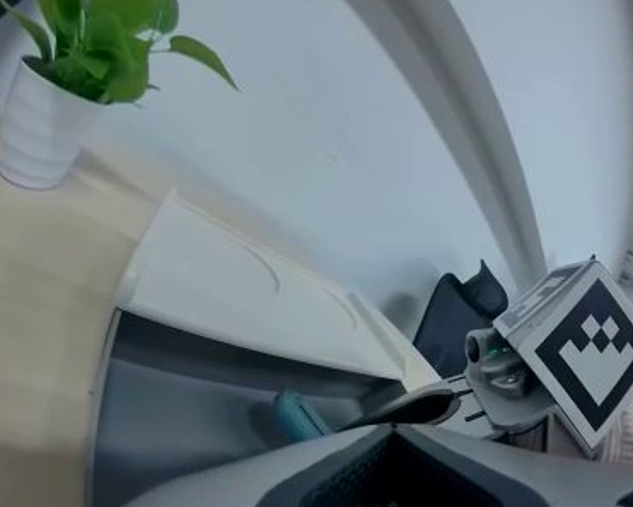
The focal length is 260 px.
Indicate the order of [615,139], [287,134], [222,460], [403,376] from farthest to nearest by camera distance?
[615,139] → [287,134] → [403,376] → [222,460]

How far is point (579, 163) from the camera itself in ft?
2.775

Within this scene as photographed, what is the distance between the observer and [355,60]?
648mm

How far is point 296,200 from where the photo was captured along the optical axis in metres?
0.782

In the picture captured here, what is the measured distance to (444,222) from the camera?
3.207ft

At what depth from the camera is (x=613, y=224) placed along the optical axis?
4.210ft

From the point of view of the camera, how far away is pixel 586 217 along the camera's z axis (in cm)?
107.0

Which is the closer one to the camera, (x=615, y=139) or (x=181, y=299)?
(x=181, y=299)

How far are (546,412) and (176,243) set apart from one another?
0.227m

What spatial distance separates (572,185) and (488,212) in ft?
1.722

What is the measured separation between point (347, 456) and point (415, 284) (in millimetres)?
1093

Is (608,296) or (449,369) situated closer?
(608,296)

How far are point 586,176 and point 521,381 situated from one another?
164.1 centimetres

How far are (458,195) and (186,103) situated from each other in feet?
3.112

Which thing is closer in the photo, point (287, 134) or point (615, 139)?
point (287, 134)

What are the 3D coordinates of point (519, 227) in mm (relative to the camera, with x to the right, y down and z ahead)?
(1043, -173, 1087)

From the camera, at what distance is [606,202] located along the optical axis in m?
1.093

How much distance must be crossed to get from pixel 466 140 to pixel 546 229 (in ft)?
2.202

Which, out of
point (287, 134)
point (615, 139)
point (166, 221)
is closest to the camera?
point (166, 221)

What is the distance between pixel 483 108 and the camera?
2.303ft

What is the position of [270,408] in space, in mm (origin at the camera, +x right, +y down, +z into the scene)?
(-42, 118, 185)

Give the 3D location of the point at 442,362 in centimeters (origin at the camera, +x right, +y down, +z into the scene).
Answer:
(52.0, 46.5, 93.6)

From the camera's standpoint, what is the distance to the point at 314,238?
85.0 cm
